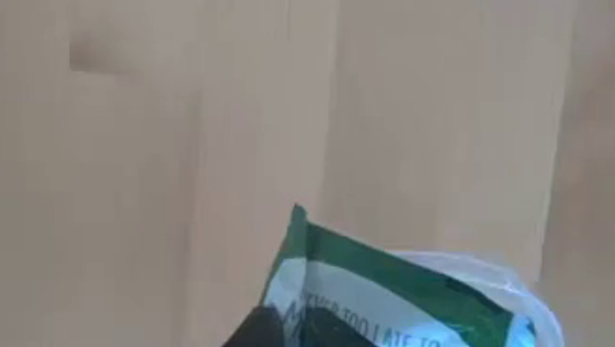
Is the green sachet at x=413, y=332 out past 50 mm from the camera? yes
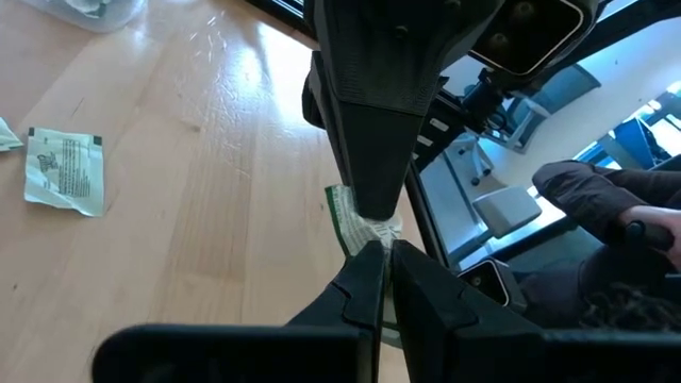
Is the sachet at x=369, y=236 out past 70 mm from the camera? yes
